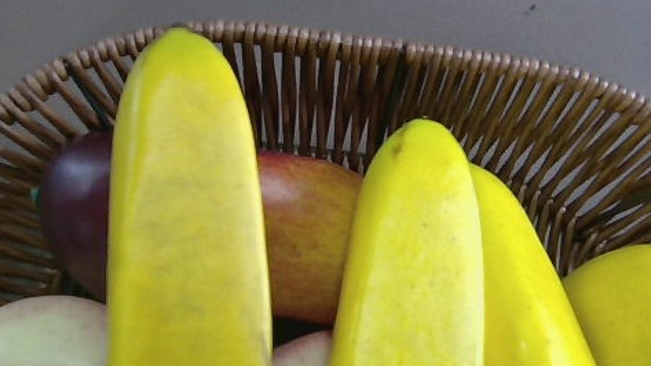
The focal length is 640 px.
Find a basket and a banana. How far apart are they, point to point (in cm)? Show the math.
Basket: at (607, 172), depth ≈ 22.6 cm
Banana: at (189, 292), depth ≈ 14.5 cm
Offset across the image ≈ 13.7 cm
Depth offset = 22.6 - 14.5 = 8.1 cm
Straight-line distance = √(offset across the image² + depth offset²) = √(13.7² + 8.1²) = 15.9 cm
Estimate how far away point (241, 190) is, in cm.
15.0
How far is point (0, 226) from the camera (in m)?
0.220
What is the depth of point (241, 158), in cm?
15.3
